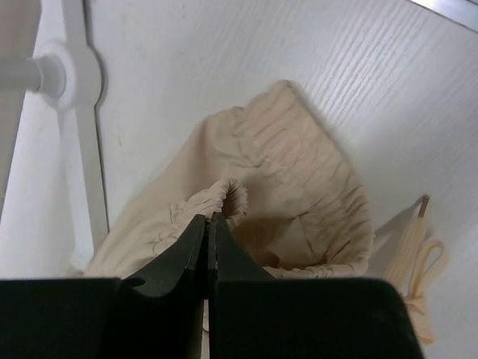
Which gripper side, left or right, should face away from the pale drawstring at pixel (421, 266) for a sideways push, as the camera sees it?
left

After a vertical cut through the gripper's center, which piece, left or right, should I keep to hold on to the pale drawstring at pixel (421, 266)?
right

